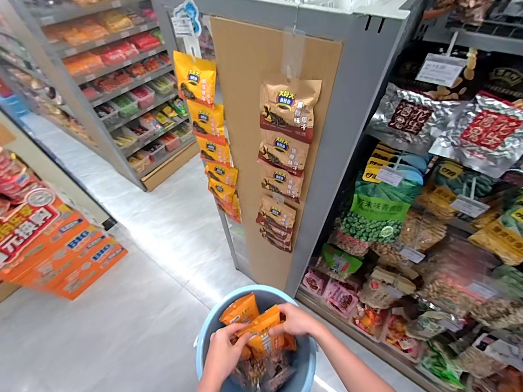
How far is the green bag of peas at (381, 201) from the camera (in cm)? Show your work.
Endpoints: (401, 168), (374, 242)
Actual size ≈ 23.9 cm
Size in pixels = sqrt((401 - 374)^2 + (242 - 168)^2) = 79 px
Focal length ≈ 220 px
Distance = focal length * actual size / size in pixels = 220 * 23.9 / 79 = 66.6 cm
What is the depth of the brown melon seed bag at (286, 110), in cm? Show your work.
Endpoints: (307, 79), (307, 143)
Actual size ≈ 11.5 cm
Size in pixels = 143 - 79 = 64 px
Distance = focal length * actual size / size in pixels = 220 * 11.5 / 64 = 39.5 cm
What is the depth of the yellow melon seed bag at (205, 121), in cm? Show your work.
Endpoints: (190, 117), (224, 117)
Actual size ≈ 8.7 cm
Size in pixels = 224 - 190 = 34 px
Distance = focal length * actual size / size in pixels = 220 * 8.7 / 34 = 56.3 cm
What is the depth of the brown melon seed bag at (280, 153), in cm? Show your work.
Endpoints: (260, 141), (306, 160)
Actual size ≈ 10.5 cm
Size in pixels = sqrt((306 - 260)^2 + (160 - 141)^2) = 50 px
Distance = focal length * actual size / size in pixels = 220 * 10.5 / 50 = 46.2 cm
